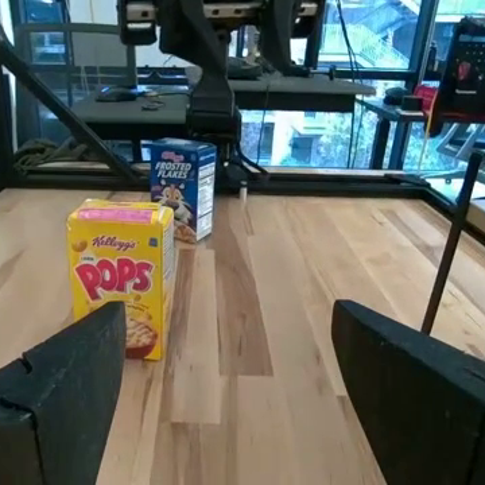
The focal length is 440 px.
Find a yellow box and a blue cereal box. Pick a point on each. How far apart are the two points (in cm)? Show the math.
Yellow box: pixel (120, 231), depth ≈ 32.1 cm
Blue cereal box: pixel (182, 156), depth ≈ 53.8 cm
Gap across the image ≈ 10.5 cm
Depth gap = 53.8 - 32.1 = 21.7 cm
Total distance = √(gap across the image² + depth gap²) = √(10.5² + 21.7²) = 24.1 cm
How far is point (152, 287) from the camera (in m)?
0.336
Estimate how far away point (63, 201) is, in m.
0.709
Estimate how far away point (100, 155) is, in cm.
74.6
